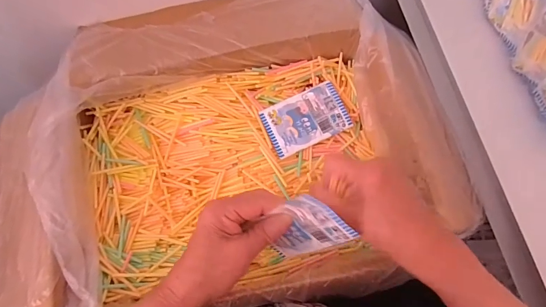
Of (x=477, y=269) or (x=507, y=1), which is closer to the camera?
(x=477, y=269)

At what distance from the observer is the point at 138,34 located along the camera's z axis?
0.429 meters

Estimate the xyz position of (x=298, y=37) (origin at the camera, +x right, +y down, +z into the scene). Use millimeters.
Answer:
(31, -140, 398)

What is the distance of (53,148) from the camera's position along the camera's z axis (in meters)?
0.358

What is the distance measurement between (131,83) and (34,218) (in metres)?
0.180

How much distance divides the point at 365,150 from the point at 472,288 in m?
0.199

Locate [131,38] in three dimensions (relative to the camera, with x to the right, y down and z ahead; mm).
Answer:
(-181, -147, 423)

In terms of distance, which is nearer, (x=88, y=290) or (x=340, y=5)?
(x=88, y=290)

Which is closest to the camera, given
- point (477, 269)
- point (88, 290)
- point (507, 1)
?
point (477, 269)

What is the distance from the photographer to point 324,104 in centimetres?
42.9

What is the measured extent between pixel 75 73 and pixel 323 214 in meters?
0.326

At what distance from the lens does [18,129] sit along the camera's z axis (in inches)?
16.02

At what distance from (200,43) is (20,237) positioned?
0.957 feet

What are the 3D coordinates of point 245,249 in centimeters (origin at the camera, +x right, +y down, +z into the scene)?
(-2.4, 8.2, 28.3)

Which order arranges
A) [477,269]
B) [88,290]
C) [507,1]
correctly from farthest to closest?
[507,1], [88,290], [477,269]

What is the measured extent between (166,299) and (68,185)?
0.182 m

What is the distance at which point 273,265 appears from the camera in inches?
15.00

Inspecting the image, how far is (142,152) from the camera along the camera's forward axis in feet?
1.390

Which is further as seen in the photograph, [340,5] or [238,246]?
[340,5]

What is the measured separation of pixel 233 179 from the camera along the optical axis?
1.384 ft

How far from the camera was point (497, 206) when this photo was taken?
367 millimetres

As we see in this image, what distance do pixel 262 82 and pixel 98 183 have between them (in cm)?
24.4

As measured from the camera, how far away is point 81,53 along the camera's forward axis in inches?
15.67
